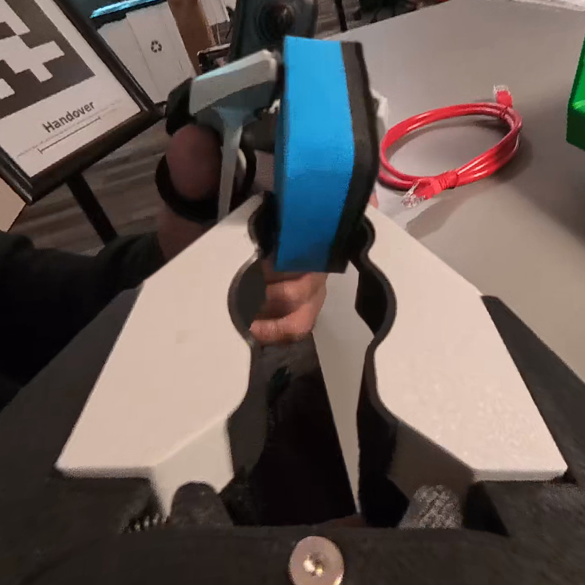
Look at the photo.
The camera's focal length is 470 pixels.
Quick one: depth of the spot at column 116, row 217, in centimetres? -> 248.5 cm
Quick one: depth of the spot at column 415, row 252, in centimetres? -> 10.7 cm
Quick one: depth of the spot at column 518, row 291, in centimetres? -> 24.6 cm
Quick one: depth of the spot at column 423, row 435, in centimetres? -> 7.1 cm
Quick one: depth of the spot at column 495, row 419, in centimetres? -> 7.3 cm
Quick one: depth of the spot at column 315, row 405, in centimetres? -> 23.5 cm
